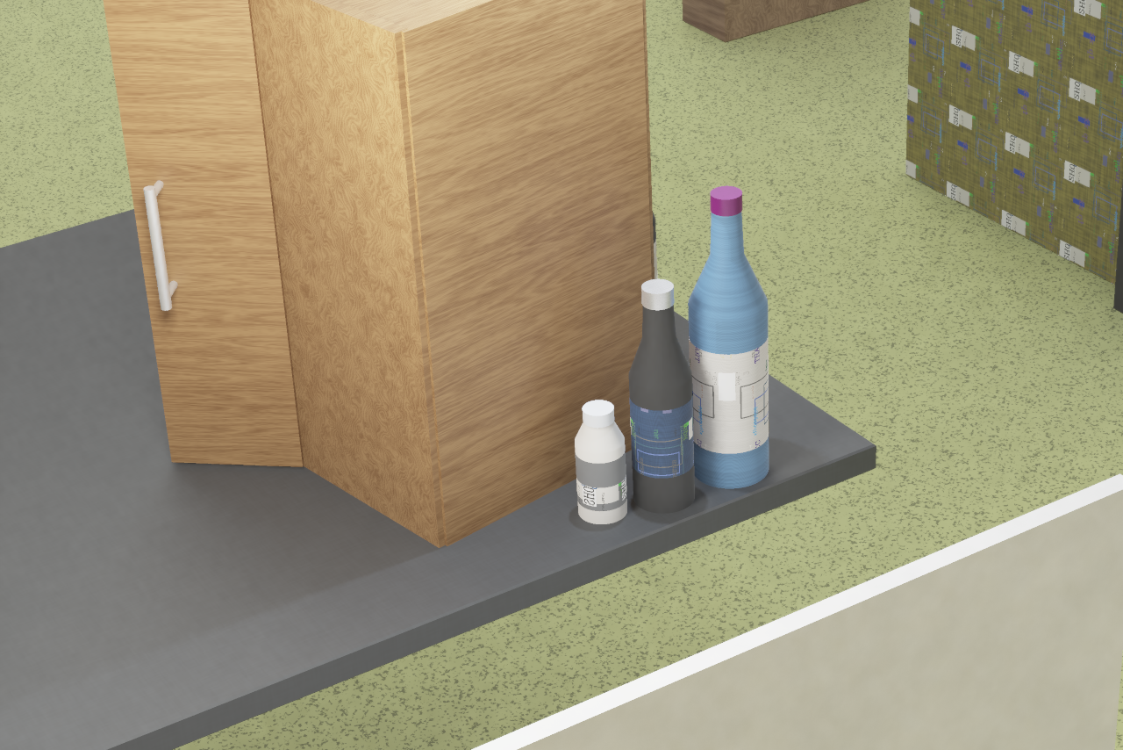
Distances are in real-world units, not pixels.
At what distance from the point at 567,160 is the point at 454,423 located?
0.870ft

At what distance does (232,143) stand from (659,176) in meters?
2.374

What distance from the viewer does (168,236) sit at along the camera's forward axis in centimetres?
234.4

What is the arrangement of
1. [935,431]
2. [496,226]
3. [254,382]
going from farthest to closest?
1. [935,431]
2. [254,382]
3. [496,226]

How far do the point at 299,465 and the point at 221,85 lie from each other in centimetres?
41.3

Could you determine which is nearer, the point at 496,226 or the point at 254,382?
the point at 496,226

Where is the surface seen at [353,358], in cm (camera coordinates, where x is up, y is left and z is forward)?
(1.5, 19.7, 231.1)

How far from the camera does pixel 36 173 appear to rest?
186.90 inches

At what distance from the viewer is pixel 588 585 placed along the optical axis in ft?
11.274

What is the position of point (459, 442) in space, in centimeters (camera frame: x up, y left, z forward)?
(-6.3, 9.6, 228.3)

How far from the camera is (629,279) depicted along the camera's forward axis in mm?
2368

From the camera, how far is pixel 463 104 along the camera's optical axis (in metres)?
2.139

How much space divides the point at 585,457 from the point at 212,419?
1.298 feet

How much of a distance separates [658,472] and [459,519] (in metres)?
0.195

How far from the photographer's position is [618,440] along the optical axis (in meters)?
2.311

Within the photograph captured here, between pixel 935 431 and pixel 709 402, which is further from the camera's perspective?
pixel 935 431

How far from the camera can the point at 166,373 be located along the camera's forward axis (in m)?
2.422

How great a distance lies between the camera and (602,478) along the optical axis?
2.316 m

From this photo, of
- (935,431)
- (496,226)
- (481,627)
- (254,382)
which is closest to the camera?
(496,226)

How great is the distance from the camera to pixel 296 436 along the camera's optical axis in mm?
2437

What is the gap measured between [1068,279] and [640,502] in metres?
1.986

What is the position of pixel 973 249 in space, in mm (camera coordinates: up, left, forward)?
(219, -721, 4276)
